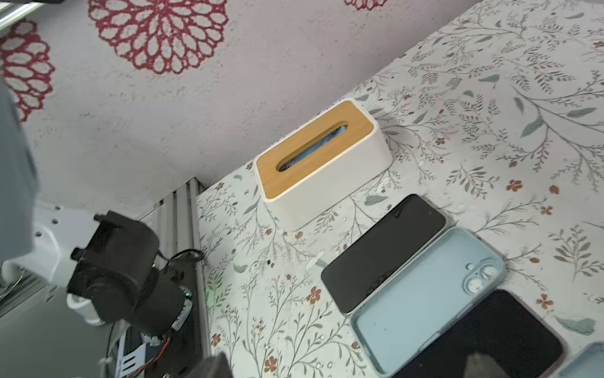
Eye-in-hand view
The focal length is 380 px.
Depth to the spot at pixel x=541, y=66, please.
0.499 m
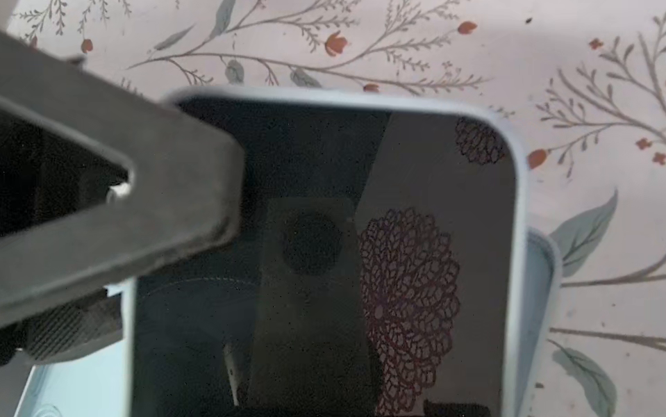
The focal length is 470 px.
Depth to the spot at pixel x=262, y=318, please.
0.083 m
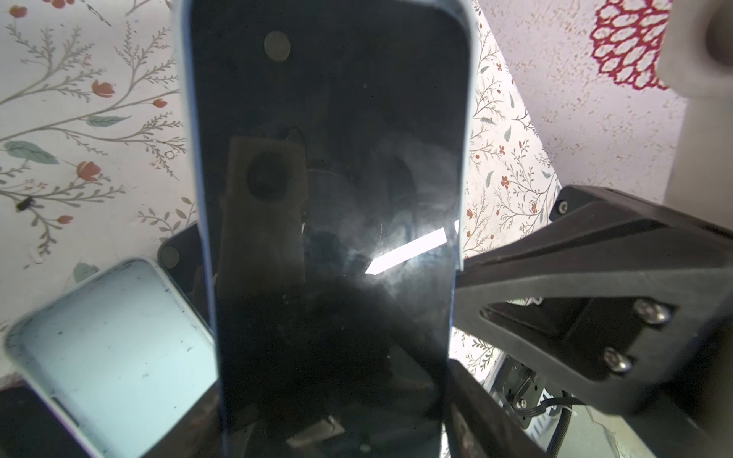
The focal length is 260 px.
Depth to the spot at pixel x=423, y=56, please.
0.060 m
